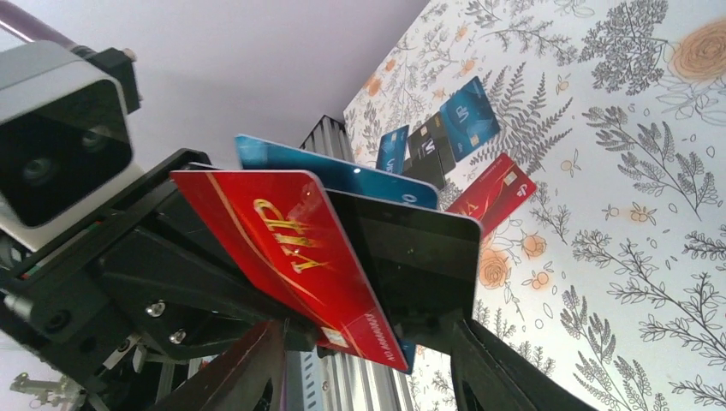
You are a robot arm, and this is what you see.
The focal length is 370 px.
Query: If you push the black VIP credit card near 427,139 sideways from its left side, as seen from the camera, does it move toward the gripper or away from the gripper?
Result: away from the gripper
Query: If horizontal pixel positions are counted from the image's left edge, is the black VIP credit card near 427,139's value larger or smaller than the gripper's?
Result: larger
